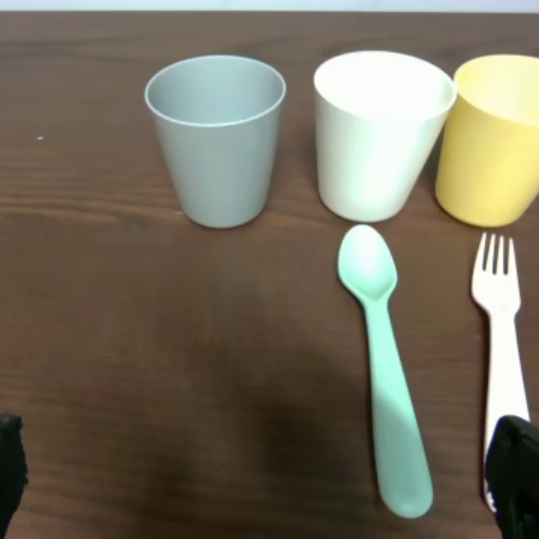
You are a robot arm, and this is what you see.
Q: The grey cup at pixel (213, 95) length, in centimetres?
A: 10.2
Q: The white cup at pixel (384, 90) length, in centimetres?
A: 9.9
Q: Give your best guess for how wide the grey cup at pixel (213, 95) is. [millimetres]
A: 63
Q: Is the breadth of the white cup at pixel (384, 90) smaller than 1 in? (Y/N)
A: N
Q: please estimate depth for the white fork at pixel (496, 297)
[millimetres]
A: 269
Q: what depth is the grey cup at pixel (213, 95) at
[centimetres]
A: 30.1
